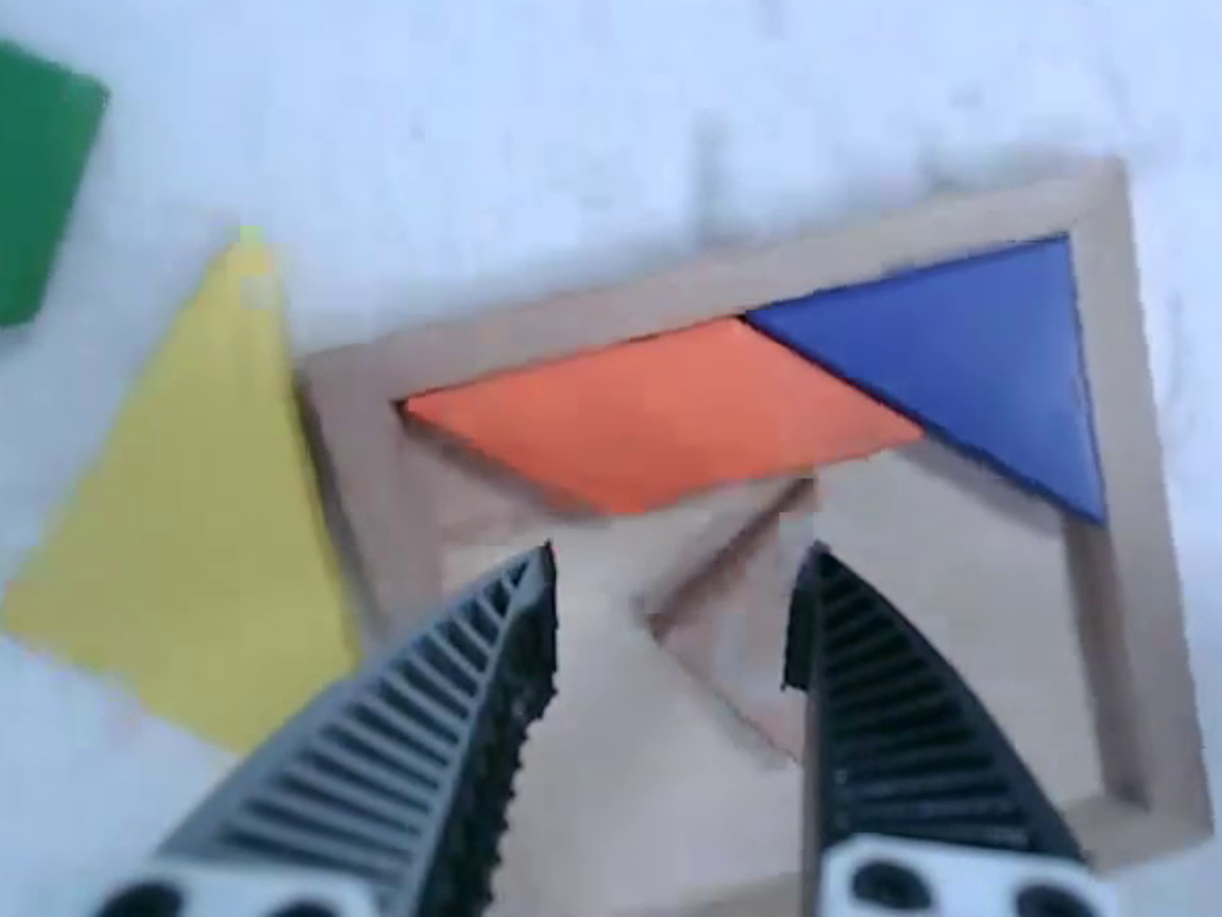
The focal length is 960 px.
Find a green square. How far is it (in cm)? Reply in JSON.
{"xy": [1, 167], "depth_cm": 12.4}
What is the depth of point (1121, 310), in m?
0.135
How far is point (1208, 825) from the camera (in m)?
0.155
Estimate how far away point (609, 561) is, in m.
0.144
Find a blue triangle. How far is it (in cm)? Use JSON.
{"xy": [974, 357], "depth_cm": 13.4}
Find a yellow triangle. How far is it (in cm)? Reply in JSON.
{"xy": [201, 517], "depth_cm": 13.4}
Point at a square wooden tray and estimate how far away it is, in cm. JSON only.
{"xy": [361, 485], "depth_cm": 13.6}
